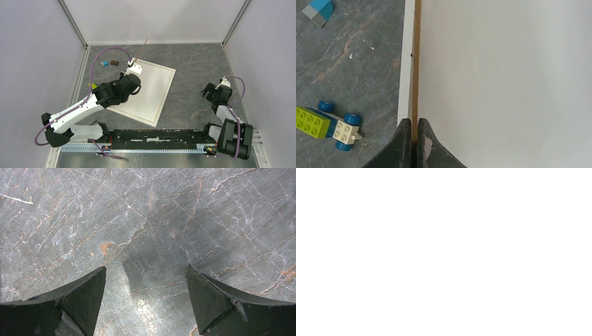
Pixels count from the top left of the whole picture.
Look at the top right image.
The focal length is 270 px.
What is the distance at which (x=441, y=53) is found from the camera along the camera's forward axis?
0.41 metres

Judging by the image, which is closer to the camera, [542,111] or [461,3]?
[542,111]

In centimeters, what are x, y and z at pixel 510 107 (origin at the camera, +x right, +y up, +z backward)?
(8.8, -3.3, -37.2)

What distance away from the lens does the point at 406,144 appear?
0.338ft

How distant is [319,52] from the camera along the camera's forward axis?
507 millimetres

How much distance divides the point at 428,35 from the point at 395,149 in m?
0.34

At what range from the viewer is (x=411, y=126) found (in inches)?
5.00

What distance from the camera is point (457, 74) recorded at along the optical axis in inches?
15.80

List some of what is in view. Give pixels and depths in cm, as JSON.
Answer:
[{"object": "thin brown backing board", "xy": [418, 35], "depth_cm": 42.8}]

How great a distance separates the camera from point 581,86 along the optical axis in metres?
0.35

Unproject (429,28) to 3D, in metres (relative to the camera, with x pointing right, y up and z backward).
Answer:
(-0.024, 0.087, -0.424)

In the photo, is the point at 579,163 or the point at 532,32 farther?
the point at 532,32

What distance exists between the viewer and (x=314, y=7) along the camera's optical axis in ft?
1.59

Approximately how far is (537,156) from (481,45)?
0.17 m

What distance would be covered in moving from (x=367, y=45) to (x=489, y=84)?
0.755ft

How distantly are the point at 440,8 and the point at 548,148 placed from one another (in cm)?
25.3

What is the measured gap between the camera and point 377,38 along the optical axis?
18.49 inches

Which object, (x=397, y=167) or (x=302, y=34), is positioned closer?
(x=397, y=167)
